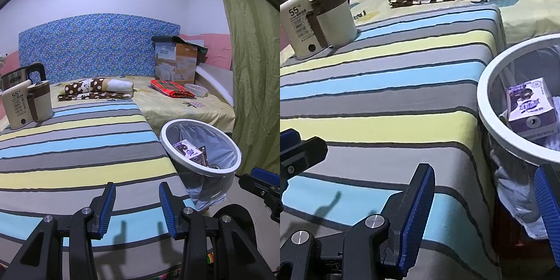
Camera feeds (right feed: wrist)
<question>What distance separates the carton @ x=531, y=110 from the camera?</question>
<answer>It's 25.3 cm away.</answer>
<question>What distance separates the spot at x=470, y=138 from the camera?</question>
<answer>It's 26.4 cm away.</answer>
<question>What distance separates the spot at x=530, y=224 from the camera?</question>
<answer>It's 26.6 cm away.</answer>
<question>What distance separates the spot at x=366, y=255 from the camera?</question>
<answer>It's 7.1 cm away.</answer>
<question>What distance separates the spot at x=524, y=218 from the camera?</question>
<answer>It's 26.5 cm away.</answer>
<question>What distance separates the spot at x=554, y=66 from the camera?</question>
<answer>It's 34.3 cm away.</answer>
